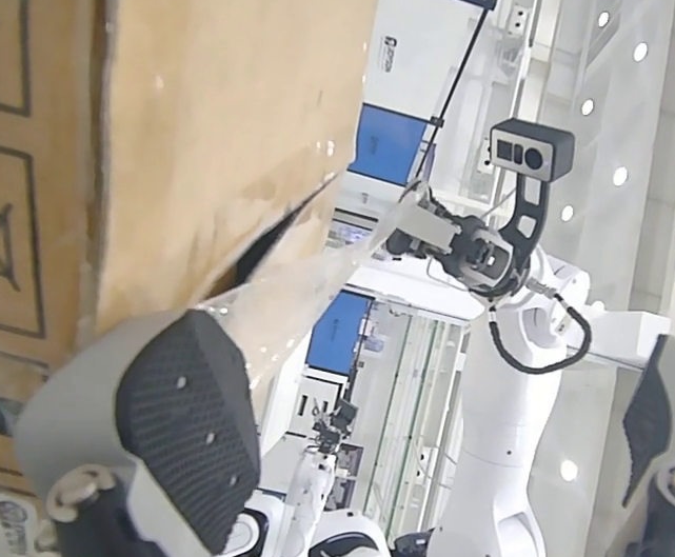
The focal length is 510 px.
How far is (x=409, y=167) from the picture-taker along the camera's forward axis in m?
5.166

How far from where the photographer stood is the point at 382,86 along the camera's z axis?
158.67 inches

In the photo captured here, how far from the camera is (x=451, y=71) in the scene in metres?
3.598

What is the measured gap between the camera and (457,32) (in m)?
3.229
